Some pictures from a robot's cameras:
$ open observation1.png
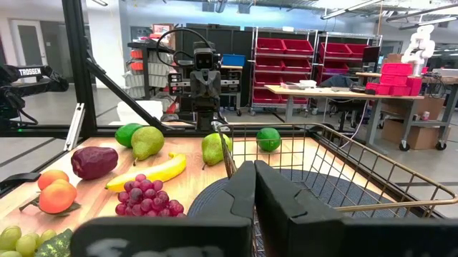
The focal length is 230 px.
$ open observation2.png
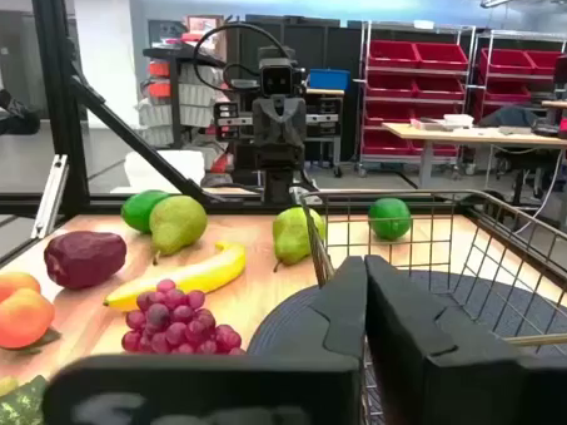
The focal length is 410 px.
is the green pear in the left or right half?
left

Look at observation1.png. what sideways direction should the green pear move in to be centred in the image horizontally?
right

